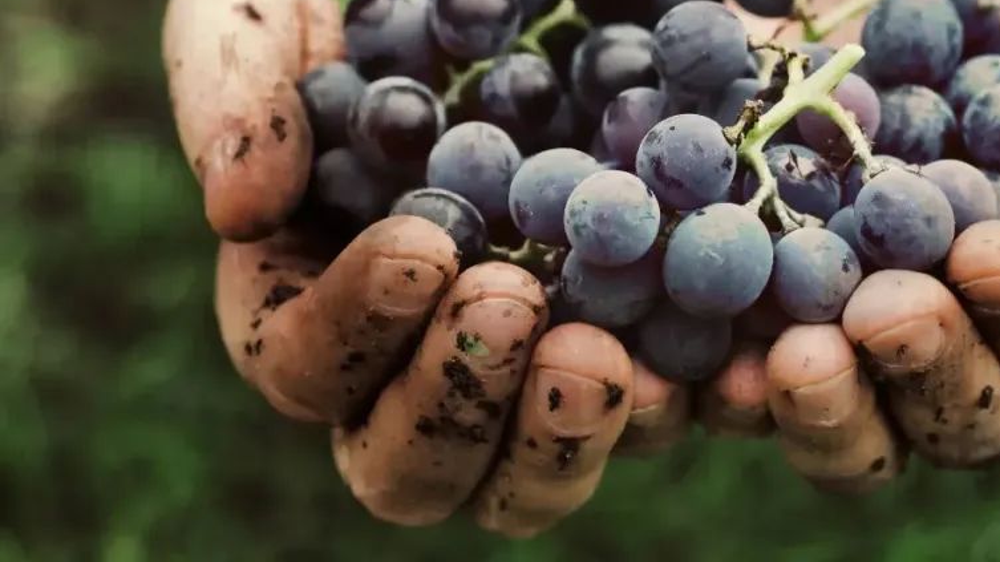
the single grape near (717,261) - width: 1.8 centimeters
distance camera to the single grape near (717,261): 30.4 centimeters
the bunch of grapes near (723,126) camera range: 33.0 centimeters
